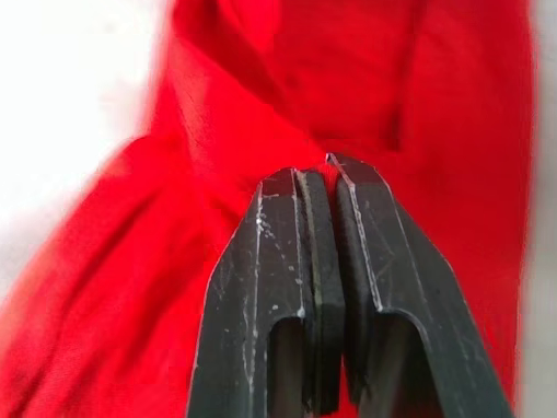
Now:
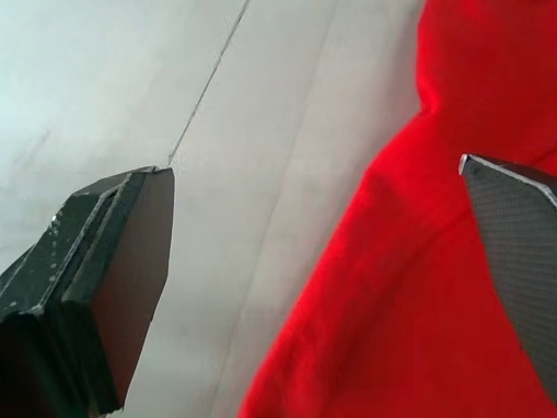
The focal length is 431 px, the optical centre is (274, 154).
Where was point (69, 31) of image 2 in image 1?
out of view
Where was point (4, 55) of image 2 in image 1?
out of view
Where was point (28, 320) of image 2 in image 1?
on the gripper
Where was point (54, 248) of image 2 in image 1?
on the gripper
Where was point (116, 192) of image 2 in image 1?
on the gripper
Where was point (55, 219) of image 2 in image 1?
on the gripper
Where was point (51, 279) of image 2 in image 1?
on the gripper
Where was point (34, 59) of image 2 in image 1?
out of view
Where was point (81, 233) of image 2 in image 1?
on the gripper
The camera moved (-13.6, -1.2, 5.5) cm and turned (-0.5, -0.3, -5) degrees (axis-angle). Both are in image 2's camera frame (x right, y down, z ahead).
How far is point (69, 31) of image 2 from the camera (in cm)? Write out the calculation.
Same point in image 1: out of view, so can't triangulate
Depth ~ 17.2 cm
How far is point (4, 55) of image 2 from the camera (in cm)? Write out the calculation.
Same point in image 1: out of view, so can't triangulate
Depth ~ 16.8 cm
